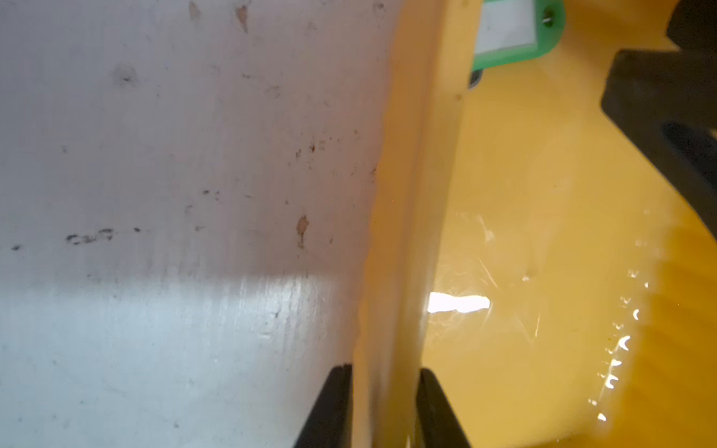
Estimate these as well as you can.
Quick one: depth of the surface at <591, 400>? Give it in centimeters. Roughly 17.7 centimeters
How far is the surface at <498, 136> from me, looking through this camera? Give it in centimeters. Roughly 12.1 centimeters
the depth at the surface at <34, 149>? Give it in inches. Roughly 3.8 inches
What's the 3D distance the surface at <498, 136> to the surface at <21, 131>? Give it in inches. Roughly 5.5 inches
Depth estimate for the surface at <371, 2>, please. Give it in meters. Roughly 0.101 meters
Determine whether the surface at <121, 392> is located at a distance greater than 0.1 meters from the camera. Yes
